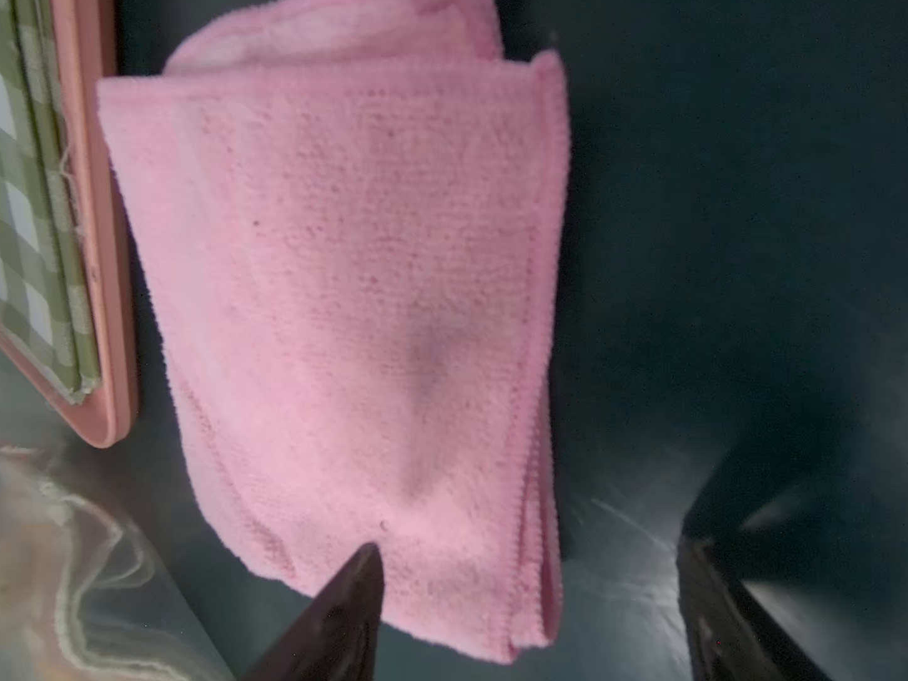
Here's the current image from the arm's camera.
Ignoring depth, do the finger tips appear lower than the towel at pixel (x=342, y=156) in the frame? yes
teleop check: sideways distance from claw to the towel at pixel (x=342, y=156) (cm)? 3.6 centimeters to the left
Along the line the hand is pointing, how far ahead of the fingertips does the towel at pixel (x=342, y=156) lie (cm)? 3.1 centimeters
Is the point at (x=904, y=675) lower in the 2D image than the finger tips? yes
